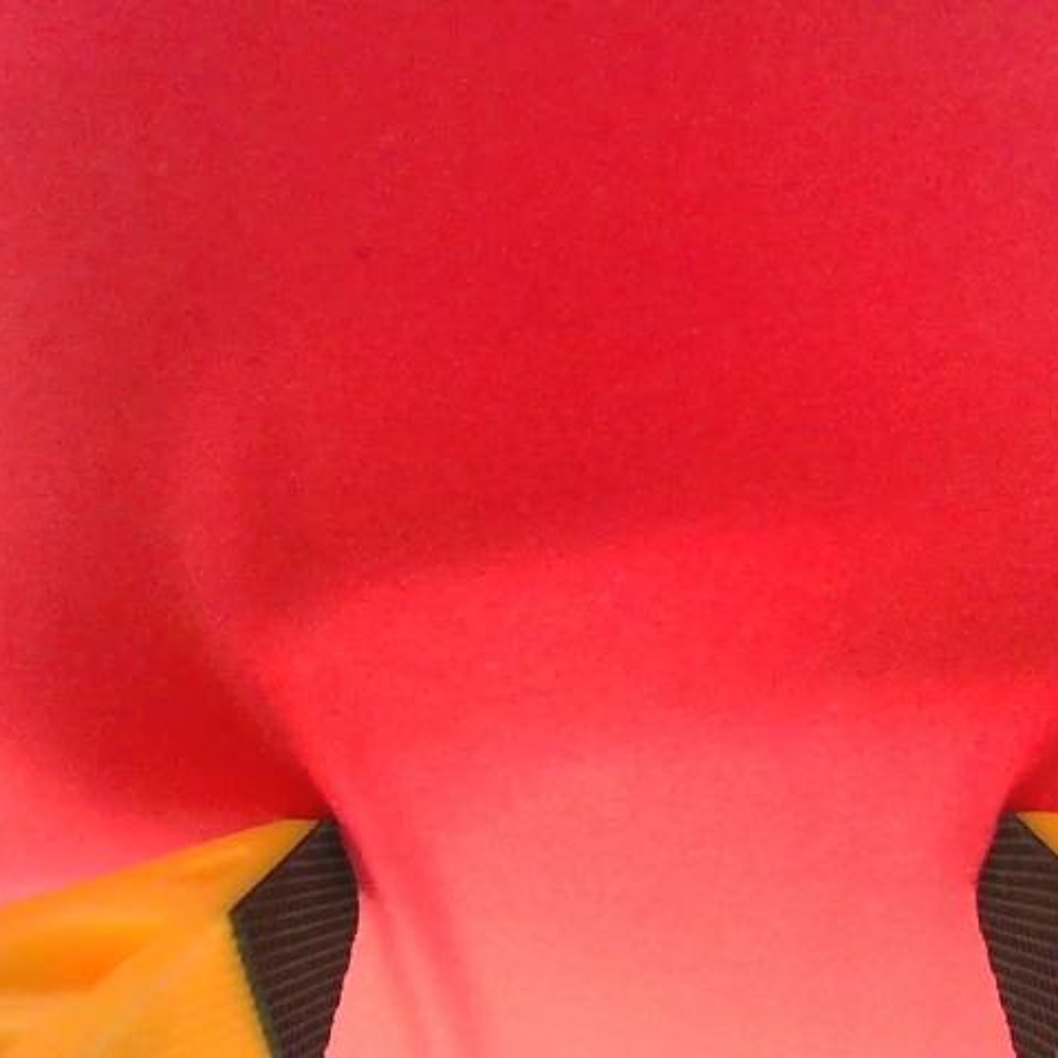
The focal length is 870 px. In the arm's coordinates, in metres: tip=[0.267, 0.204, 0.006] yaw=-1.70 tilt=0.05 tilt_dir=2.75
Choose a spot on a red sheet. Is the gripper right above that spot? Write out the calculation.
Red sheet: at (657, 461)
Spot straight below the gripper: (664, 858)
Error right in the picture ≈ 0.000 m
Error up in the picture ≈ 0.047 m
Picture right, in the arm's axes = (cos(yaw), sin(yaw)) = (cos(-1.70), sin(-1.70)) = (-0.129, -0.992)
Picture up, in the arm's axes = (-sin(yaw), cos(yaw)) = (0.992, -0.129)
Move = error right × picture right + error up × picture up = 0.000 × (-0.129, -0.992) + 0.047 × (0.992, -0.129) = (0.047, -0.006) m
Target = tip + move = (0.267, 0.204) + (0.047, -0.006) = (0.314, 0.198) m
Length of the move = √(0.047² + (-0.006)²) = 0.047 m
Lined up (within 0.02 m)? 0.047 ≥ 0.02, so no
